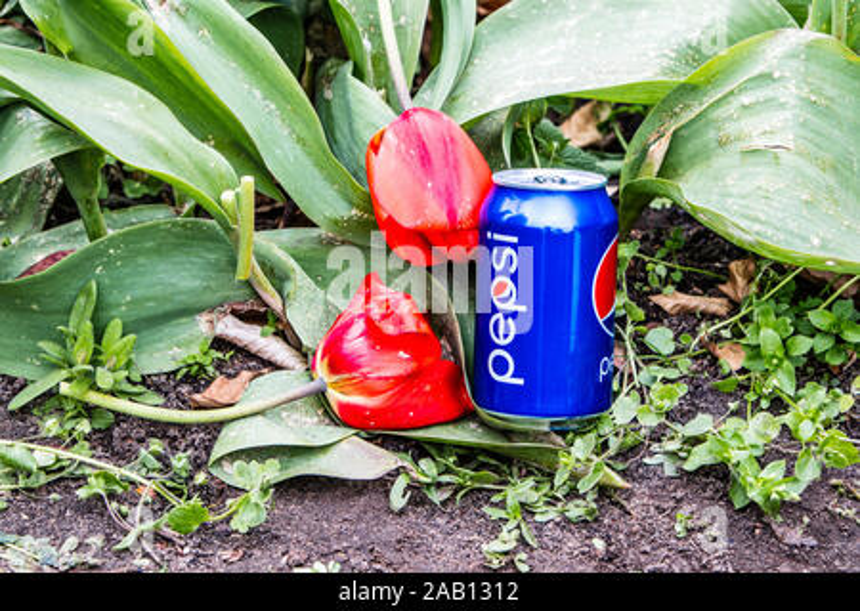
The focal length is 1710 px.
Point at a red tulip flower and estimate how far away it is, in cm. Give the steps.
Position in the image: (388, 365)
Opposite edges: (343, 312), (438, 422)
Span in the image = sqrt((438 - 343)^2 + (422 - 312)^2) = 145 px
Real span: about 6.9 cm
Depth = focal length * real span / span in the image = 1710 * 6.9 / 145 = 81.4 cm
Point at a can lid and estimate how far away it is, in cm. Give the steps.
Position in the image: (549, 180)
Opposite edges: (494, 178), (604, 182)
Span in the image = sqrt((604 - 494)^2 + (182 - 178)^2) = 110 px
Real span: about 5.2 cm
Depth = focal length * real span / span in the image = 1710 * 5.2 / 110 = 80.8 cm
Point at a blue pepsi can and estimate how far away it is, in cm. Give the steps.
Position in the image: (545, 300)
Opposite edges: (539, 428), (551, 170)
Span in the image = sqrt((551 - 539)^2 + (428 - 170)^2) = 258 px
Real span: about 12.1 cm
Depth = focal length * real span / span in the image = 1710 * 12.1 / 258 = 80.2 cm
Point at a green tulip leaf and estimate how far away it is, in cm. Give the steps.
Position in the image: (297, 440)
Opposite edges: (224, 426), (400, 461)
Span in the image = sqrt((400 - 224)^2 + (461 - 426)^2) = 179 px
Real span: about 8.4 cm
Depth = focal length * real span / span in the image = 1710 * 8.4 / 179 = 80.2 cm
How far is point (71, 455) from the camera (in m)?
0.796
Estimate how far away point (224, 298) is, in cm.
86.9
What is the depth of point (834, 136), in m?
0.808
